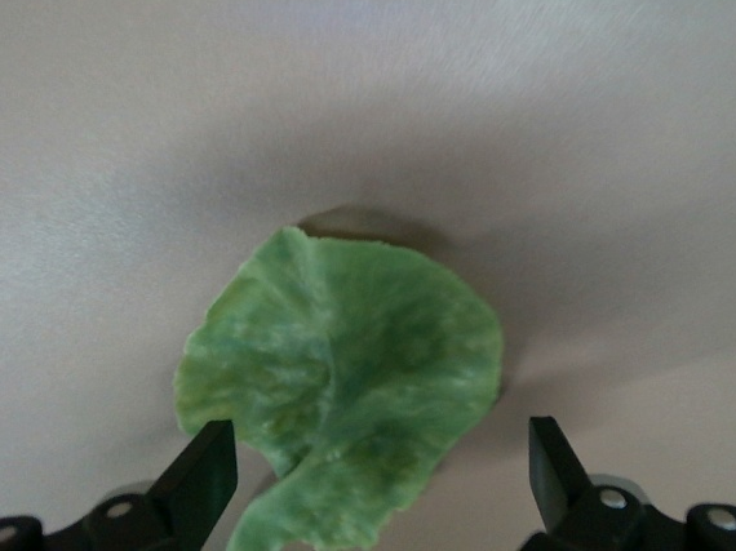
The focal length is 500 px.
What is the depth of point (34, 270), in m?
0.175
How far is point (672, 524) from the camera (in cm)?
10.3
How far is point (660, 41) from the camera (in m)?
0.140
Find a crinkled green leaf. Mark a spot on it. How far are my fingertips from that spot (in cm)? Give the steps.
Where the fingertips would meet: at (383, 425), depth ≈ 16.4 cm
Crinkled green leaf: at (349, 354), depth ≈ 17.5 cm
Ahead = object depth - fingertip depth = 17.5 - 16.4 = 1.1 cm
Right of the fingertips ≈ -1.3 cm
Down from the fingertips ≈ -2.1 cm
Distance = sqrt(ahead^2 + right^2 + down^2) = sqrt(1.1^2 + (-1.3)^2 + (-2.1)^2) = 2.7 cm
